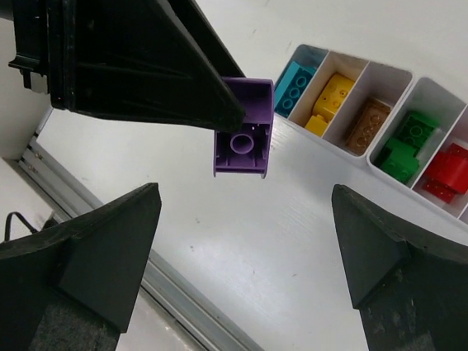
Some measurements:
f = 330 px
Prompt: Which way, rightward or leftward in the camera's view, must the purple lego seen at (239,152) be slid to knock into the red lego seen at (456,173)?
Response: Rightward

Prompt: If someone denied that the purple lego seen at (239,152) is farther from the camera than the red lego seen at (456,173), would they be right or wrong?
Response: Right

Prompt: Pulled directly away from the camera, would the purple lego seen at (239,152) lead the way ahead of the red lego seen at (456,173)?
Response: No

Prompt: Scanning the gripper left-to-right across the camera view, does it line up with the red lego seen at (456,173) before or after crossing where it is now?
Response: After

